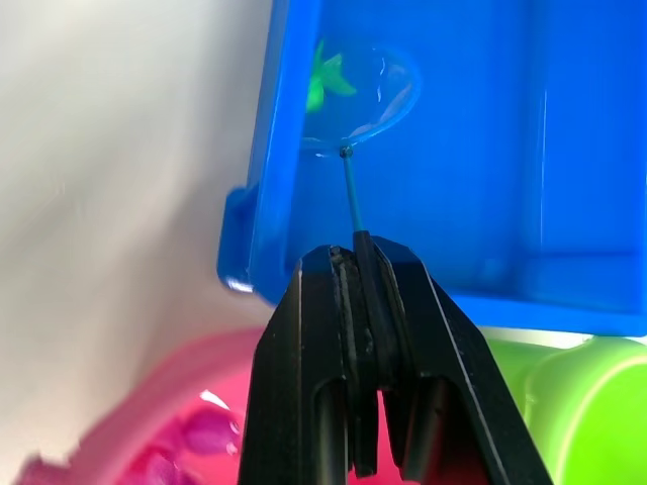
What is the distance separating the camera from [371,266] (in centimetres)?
7.4

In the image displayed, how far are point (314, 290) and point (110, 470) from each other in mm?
104

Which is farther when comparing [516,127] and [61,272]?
[516,127]

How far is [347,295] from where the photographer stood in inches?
2.72

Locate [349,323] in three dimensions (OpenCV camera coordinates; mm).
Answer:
(4, 14, 64)

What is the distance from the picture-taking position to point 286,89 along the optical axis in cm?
12.5

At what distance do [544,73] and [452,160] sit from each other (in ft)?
0.271

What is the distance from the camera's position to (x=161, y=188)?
0.154 m

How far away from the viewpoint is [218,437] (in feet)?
0.456

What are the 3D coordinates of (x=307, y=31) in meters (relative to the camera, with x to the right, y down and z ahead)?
(-0.005, -0.068, 0.128)

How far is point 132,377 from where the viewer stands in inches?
5.49

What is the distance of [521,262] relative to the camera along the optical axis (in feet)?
0.684

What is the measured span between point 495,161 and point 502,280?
2.52 inches

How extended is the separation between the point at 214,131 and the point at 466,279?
0.139 metres

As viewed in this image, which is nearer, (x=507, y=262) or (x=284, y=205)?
(x=284, y=205)

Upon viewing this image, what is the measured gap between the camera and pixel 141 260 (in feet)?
0.494

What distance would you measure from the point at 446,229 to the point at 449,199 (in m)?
0.016

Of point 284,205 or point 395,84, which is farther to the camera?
point 395,84

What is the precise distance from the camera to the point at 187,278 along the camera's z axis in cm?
14.8

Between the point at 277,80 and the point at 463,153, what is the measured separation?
0.119 metres

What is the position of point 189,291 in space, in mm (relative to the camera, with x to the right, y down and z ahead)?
(-50, 19, 147)
